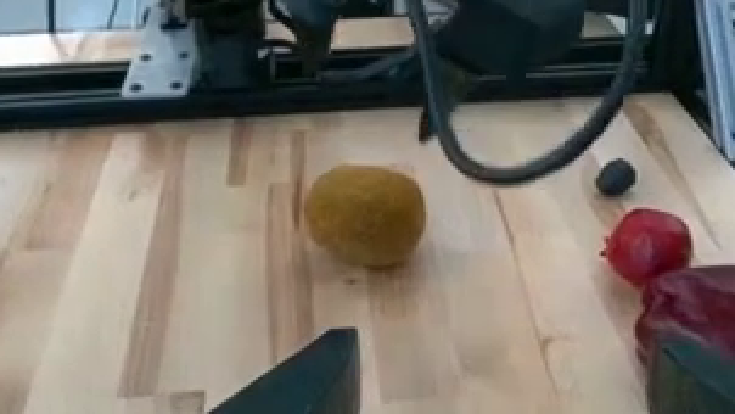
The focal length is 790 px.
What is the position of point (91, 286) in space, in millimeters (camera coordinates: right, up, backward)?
(-159, -46, -473)

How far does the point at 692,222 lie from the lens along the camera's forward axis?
19.81 inches

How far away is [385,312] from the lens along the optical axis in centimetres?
44.5

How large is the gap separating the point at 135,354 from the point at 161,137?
22.5 cm

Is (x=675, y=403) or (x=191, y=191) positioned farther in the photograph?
(x=191, y=191)

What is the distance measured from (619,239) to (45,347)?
0.322 meters

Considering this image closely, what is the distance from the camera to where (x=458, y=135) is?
23.69 inches

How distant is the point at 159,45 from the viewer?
665 millimetres

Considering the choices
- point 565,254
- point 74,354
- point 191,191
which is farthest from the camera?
point 191,191

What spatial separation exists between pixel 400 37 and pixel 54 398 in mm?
460

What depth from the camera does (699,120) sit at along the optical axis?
24.03 inches

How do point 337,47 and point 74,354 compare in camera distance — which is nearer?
point 74,354

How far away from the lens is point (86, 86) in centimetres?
65.5

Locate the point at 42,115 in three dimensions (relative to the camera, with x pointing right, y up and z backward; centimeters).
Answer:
(-24.4, 6.9, -62.0)

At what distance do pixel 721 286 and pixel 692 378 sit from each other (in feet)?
1.014

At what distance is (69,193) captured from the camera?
55.1 cm

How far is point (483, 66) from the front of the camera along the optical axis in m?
0.348
